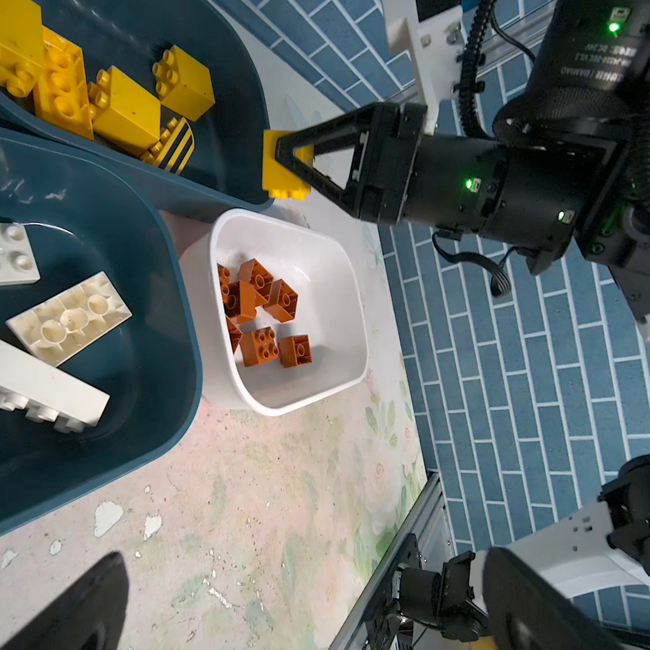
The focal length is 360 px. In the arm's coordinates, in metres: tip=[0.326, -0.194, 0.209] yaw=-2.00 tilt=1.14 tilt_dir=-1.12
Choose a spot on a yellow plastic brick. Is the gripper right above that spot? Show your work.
Yellow plastic brick: pixel (182, 75)
Going straight down, the gripper lands at: (10, 520)
Gap right in the picture ≈ 0.043 m
Gap up in the picture ≈ 0.327 m
Picture right, in the arm's axes = (cos(yaw), sin(yaw)) = (cos(-2.00), sin(-2.00)) = (-0.416, -0.909)
Picture up, in the arm's axes = (-sin(yaw), cos(yaw)) = (0.909, -0.416)
Move = gap right × picture right + gap up × picture up = 0.043 × (-0.416, -0.909) + 0.327 × (0.909, -0.416) = (0.279, -0.175) m
Target = tip + move = (0.326, -0.194) + (0.279, -0.175) = (0.605, -0.369) m
Distance to move = √(0.279² + (-0.175)²) = 0.329 m
Lined up (within 0.02 m)? 0.329 ≥ 0.02, so no
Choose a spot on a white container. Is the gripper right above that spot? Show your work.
White container: pixel (301, 255)
Going straight down, the gripper lands at: (10, 520)
Gap right in the picture ≈ 0.230 m
Gap up in the picture ≈ 0.258 m
Picture right, in the arm's axes = (cos(yaw), sin(yaw)) = (cos(-2.00), sin(-2.00)) = (-0.416, -0.909)
Picture up, in the arm's axes = (-sin(yaw), cos(yaw)) = (0.909, -0.416)
Move = gap right × picture right + gap up × picture up = 0.230 × (-0.416, -0.909) + 0.258 × (0.909, -0.416) = (0.139, -0.316) m
Target = tip + move = (0.326, -0.194) + (0.139, -0.316) = (0.465, -0.510) m
Distance to move = √(0.139² + (-0.316)²) = 0.345 m
Lined up (within 0.02 m)? 0.345 ≥ 0.02, so no
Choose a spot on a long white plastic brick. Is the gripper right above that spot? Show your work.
Long white plastic brick: pixel (5, 373)
Going straight down, the gripper lands at: (10, 520)
Gap right in the picture ≈ -0.027 m
Gap up in the picture ≈ 0.068 m
Picture right, in the arm's axes = (cos(yaw), sin(yaw)) = (cos(-2.00), sin(-2.00)) = (-0.416, -0.909)
Picture up, in the arm's axes = (-sin(yaw), cos(yaw)) = (0.909, -0.416)
Move = gap right × picture right + gap up × picture up = -0.027 × (-0.416, -0.909) + 0.068 × (0.909, -0.416) = (0.073, -0.004) m
Target = tip + move = (0.326, -0.194) + (0.073, -0.004) = (0.399, -0.198) m
Distance to move = √(0.073² + (-0.004)²) = 0.073 m
Lined up (within 0.02 m)? 0.073 ≥ 0.02, so no
